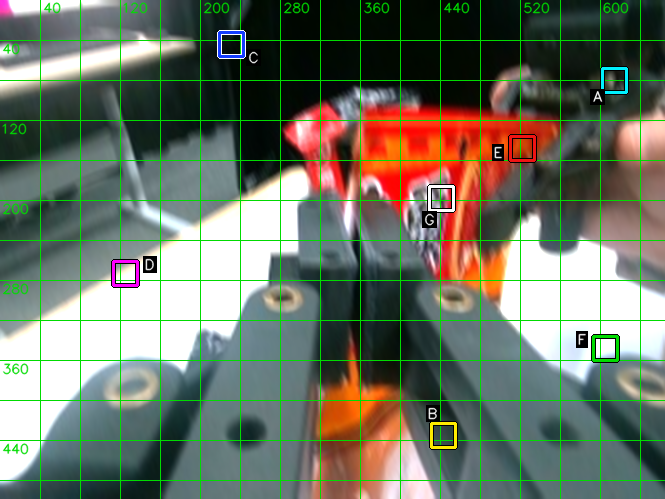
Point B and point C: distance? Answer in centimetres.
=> 161.8cm.
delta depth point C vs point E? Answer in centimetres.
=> 127.7cm.
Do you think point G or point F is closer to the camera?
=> Point G.
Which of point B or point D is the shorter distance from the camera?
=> Point B.
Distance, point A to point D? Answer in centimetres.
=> 55.3cm.
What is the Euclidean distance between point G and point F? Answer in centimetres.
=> 37.7cm.
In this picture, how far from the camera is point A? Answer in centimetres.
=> 22.5cm.
